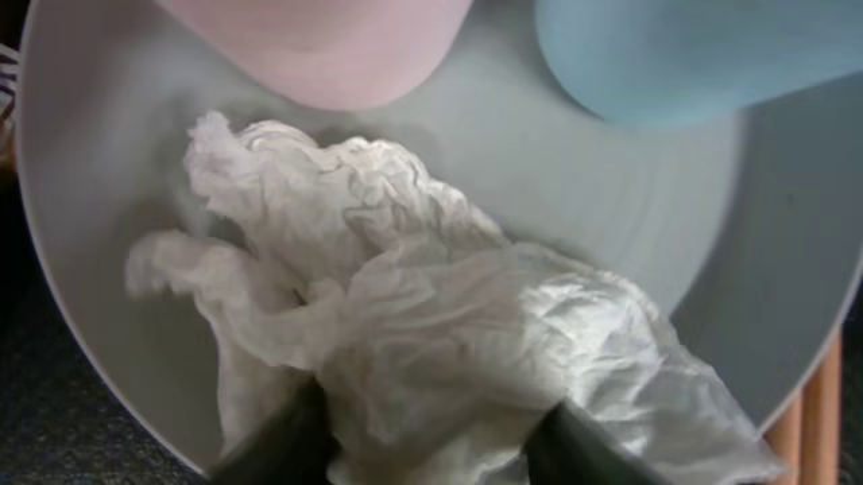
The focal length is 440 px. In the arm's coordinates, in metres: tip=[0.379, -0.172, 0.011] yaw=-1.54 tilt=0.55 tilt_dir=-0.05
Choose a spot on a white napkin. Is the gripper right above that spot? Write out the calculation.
White napkin: at (453, 329)
Spot straight below the gripper: (429, 398)
Offset right in the picture ≈ 0.004 m
Offset up in the picture ≈ 0.016 m
Picture right, in the arm's axes = (cos(yaw), sin(yaw)) = (cos(-1.54), sin(-1.54)) = (0.031, -1.000)
Picture up, in the arm's axes = (-sin(yaw), cos(yaw)) = (1.000, 0.031)
Move = offset right × picture right + offset up × picture up = 0.004 × (0.031, -1.000) + 0.016 × (1.000, 0.031) = (0.016, -0.004) m
New position = tip + move = (0.379, -0.172) + (0.016, -0.004) = (0.395, -0.176) m
Length of the move = √(0.016² + (-0.004)²) = 0.016 m
Lined up (within 0.02 m)? 0.016 < 0.02, so yes
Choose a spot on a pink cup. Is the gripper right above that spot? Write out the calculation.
Pink cup: at (340, 53)
Spot straight below the gripper: (429, 398)
Offset right in the picture ≈ -0.017 m
Offset up in the picture ≈ 0.065 m
Picture right, in the arm's axes = (cos(yaw), sin(yaw)) = (cos(-1.54), sin(-1.54)) = (0.031, -1.000)
Picture up, in the arm's axes = (-sin(yaw), cos(yaw)) = (1.000, 0.031)
Move = offset right × picture right + offset up × picture up = -0.017 × (0.031, -1.000) + 0.065 × (1.000, 0.031) = (0.064, 0.019) m
New position = tip + move = (0.379, -0.172) + (0.064, 0.019) = (0.443, -0.153) m
Length of the move = √(0.064² + 0.019²) = 0.067 m
Lined up (within 0.02 m)? 0.067 ≥ 0.02, so no
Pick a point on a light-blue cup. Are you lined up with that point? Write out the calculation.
Light-blue cup: at (661, 62)
Spot straight below the gripper: (429, 398)
Offset right in the picture ≈ 0.042 m
Offset up in the picture ≈ 0.066 m
Picture right, in the arm's axes = (cos(yaw), sin(yaw)) = (cos(-1.54), sin(-1.54)) = (0.031, -1.000)
Picture up, in the arm's axes = (-sin(yaw), cos(yaw)) = (1.000, 0.031)
Move = offset right × picture right + offset up × picture up = 0.042 × (0.031, -1.000) + 0.066 × (1.000, 0.031) = (0.067, -0.040) m
New position = tip + move = (0.379, -0.172) + (0.067, -0.040) = (0.446, -0.212) m
Length of the move = √(0.067² + (-0.040)²) = 0.078 m
Lined up (within 0.02 m)? 0.078 ≥ 0.02, so no
